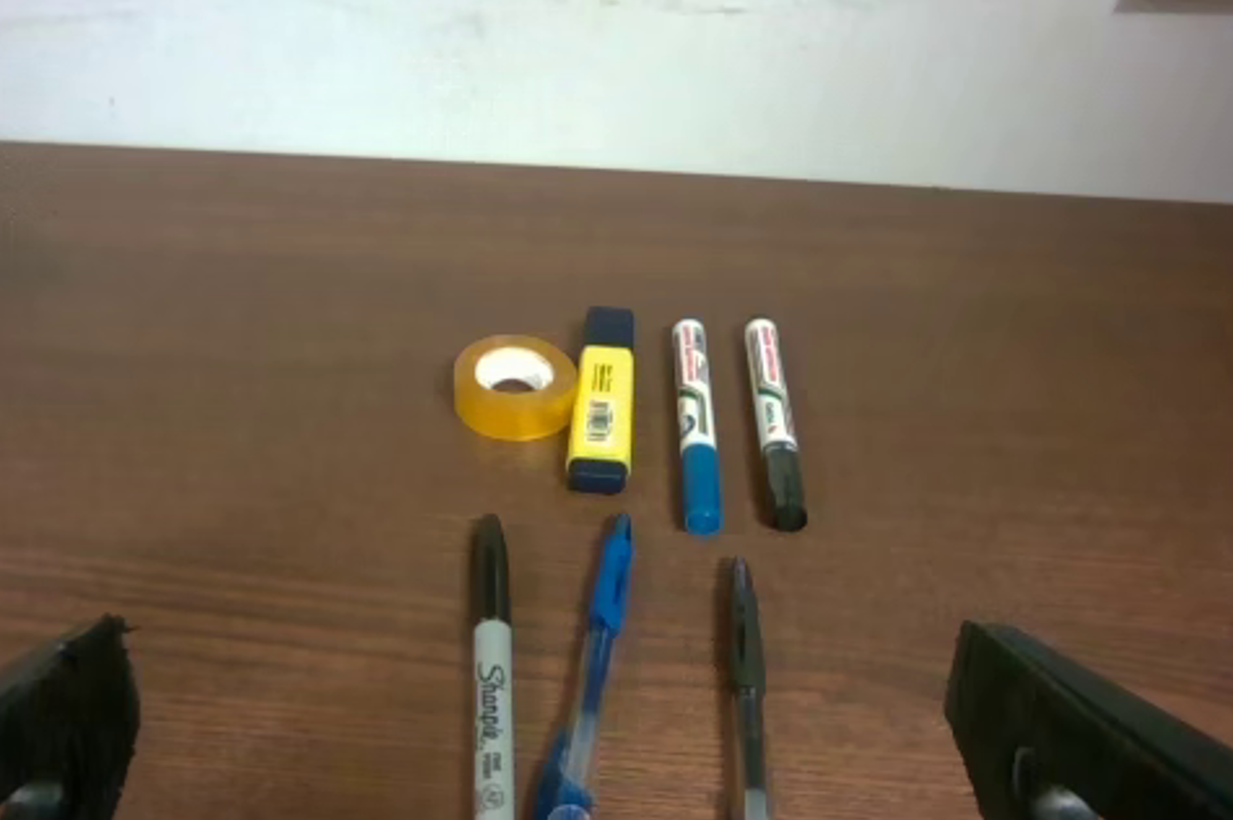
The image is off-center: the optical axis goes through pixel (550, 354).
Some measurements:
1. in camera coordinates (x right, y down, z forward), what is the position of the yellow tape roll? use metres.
(-0.011, 0.025, 0.366)
